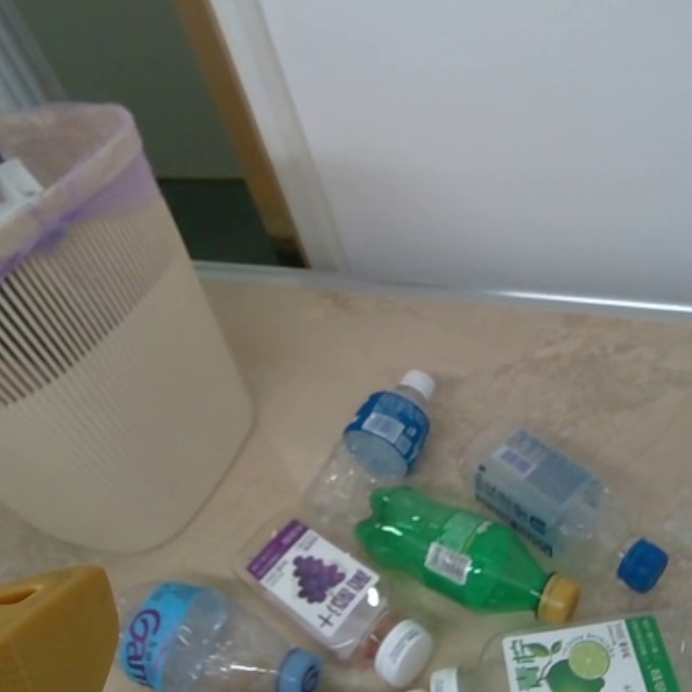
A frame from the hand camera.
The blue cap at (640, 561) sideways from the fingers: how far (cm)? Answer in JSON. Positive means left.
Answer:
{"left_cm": -14.7}
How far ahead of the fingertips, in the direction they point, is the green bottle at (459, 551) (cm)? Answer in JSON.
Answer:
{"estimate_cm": 25.7}
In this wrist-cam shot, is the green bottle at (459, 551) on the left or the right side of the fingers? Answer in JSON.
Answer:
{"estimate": "right"}
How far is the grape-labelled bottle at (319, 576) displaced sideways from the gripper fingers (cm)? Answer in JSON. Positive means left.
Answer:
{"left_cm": 6.5}
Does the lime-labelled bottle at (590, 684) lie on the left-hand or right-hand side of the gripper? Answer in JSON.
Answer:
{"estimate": "right"}
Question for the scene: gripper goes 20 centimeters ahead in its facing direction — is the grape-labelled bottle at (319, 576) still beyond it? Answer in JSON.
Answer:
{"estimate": true}
